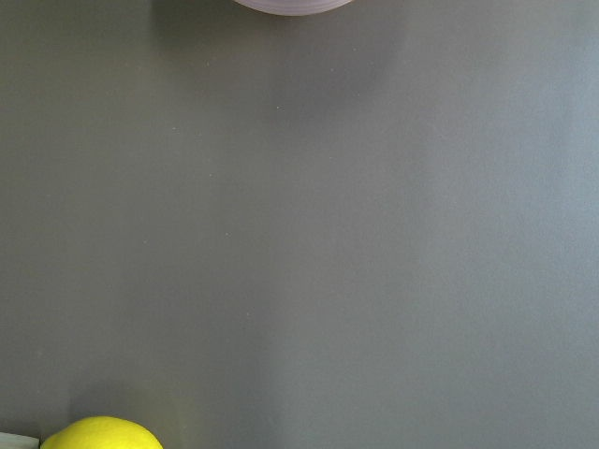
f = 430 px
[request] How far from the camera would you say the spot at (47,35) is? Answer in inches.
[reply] Somewhere near 13.7 in.
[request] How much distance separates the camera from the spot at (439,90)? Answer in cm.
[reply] Somewhere near 34.4 cm.
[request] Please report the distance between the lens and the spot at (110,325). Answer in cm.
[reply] About 34.4 cm.
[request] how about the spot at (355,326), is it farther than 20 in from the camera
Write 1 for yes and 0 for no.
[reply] 0
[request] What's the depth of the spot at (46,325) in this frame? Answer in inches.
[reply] Roughly 13.6 in.
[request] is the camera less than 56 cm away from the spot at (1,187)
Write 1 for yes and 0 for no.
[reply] 1
